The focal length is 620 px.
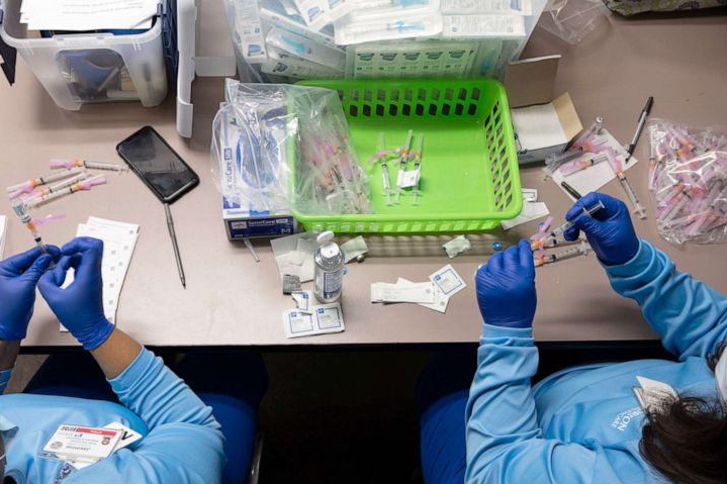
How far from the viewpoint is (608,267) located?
1188mm

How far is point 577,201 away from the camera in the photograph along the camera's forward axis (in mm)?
1196

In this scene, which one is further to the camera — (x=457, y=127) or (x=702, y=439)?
(x=457, y=127)

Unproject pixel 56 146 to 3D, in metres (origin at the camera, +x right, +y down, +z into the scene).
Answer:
(-0.66, -0.21, 1.30)

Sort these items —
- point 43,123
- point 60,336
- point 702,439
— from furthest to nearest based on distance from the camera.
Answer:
point 43,123 → point 60,336 → point 702,439

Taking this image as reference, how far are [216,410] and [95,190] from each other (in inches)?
20.7

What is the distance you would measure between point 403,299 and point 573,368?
1.18ft

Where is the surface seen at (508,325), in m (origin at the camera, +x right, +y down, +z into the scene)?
(0.25, 0.15, 1.09)

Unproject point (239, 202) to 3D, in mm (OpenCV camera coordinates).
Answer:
(-241, -76, 1189)

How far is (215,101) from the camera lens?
1.38m

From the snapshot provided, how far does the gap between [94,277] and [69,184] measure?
29 centimetres

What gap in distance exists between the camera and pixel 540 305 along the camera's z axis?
120cm

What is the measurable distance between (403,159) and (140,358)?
0.68 metres

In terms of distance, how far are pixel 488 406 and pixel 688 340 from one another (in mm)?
395

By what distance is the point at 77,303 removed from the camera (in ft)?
3.44

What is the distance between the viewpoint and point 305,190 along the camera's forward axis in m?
1.25

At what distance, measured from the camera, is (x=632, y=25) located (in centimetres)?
154

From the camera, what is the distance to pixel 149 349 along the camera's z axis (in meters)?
1.13

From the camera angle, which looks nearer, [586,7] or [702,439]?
[702,439]

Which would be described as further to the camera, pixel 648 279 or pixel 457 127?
pixel 457 127

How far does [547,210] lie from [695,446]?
583 mm

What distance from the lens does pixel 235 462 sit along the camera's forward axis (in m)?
1.24

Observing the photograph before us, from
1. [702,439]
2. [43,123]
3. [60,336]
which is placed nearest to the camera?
[702,439]
